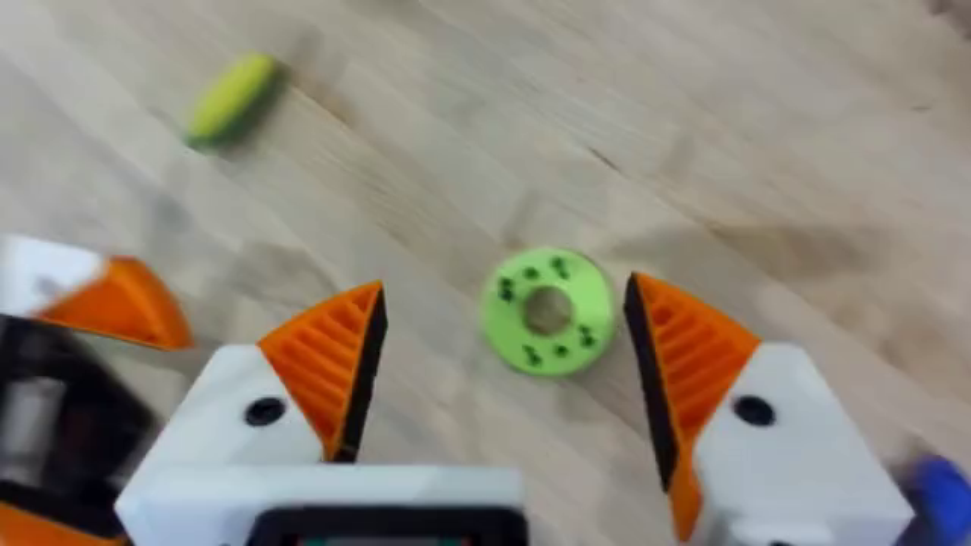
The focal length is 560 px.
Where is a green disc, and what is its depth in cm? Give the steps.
Pixel: (548, 301)
Edge pixels: (480, 311), (612, 311)
Apparent size = 612 - 480 = 132 px
Physical size: about 8.9 cm
Distance = focal length * physical size / apparent size = 560 * 8.9 / 132 = 37.8 cm
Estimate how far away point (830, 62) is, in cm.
35.1
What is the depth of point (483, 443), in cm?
40.6
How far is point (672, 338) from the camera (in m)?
0.188
